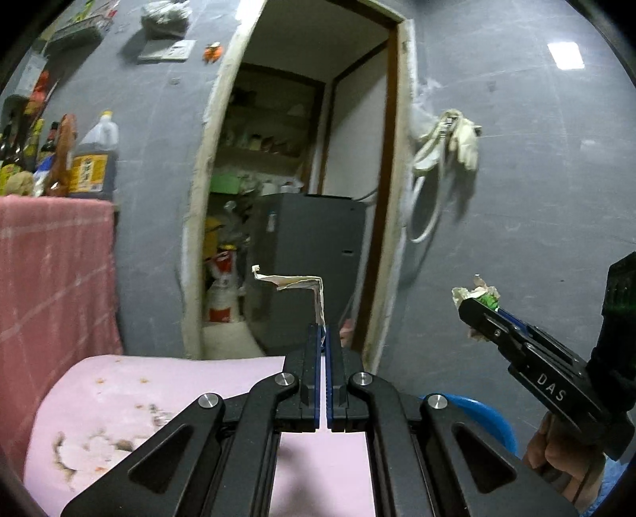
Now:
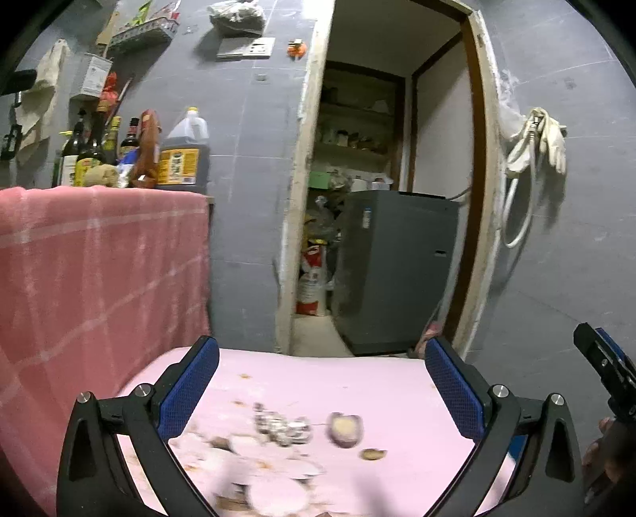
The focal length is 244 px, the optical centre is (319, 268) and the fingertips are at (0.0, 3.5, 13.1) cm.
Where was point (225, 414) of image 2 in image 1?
[128, 418]
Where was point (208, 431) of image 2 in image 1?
[114, 434]
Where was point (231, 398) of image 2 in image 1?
[132, 402]
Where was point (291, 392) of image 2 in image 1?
[186, 394]
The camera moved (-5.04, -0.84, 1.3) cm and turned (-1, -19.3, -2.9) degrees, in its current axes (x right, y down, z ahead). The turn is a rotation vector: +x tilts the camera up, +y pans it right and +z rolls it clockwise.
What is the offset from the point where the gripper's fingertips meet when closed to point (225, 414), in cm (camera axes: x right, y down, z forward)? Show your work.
In image 1: (128, 418)
Lens distortion: too large to triangulate
Depth ≈ 22.6 cm
Right of the camera ≈ -10.6 cm
Down from the camera ≈ 16.7 cm
Offset = (right, down, depth) - fingertips = (-10.6, 16.7, 22.6) - (0.0, 3.5, 13.1) = (-10.6, 13.2, 9.5) cm
Is that point where the fingertips would close? no
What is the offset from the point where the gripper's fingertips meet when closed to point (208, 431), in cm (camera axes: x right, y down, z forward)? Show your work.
In image 1: (114, 434)
Lens distortion: too large to triangulate
Depth ≈ 19.5 cm
Right of the camera ≈ -11.6 cm
Down from the camera ≈ 17.2 cm
Offset = (right, down, depth) - fingertips = (-11.6, 17.2, 19.5) - (0.0, 3.5, 13.1) = (-11.6, 13.7, 6.4) cm
Is that point where the fingertips would close? no
